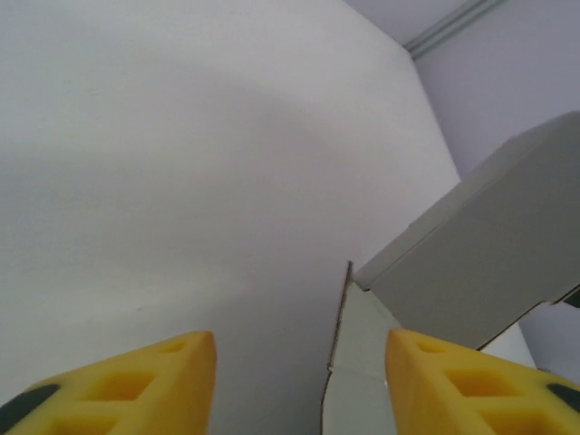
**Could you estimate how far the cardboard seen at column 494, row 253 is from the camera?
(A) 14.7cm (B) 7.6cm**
A

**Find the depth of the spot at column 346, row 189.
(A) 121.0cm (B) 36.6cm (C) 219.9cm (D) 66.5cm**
B

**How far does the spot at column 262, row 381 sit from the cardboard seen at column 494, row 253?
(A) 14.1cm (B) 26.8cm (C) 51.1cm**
A

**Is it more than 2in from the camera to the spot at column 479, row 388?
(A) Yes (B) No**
A

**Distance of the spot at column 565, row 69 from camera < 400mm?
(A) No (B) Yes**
A

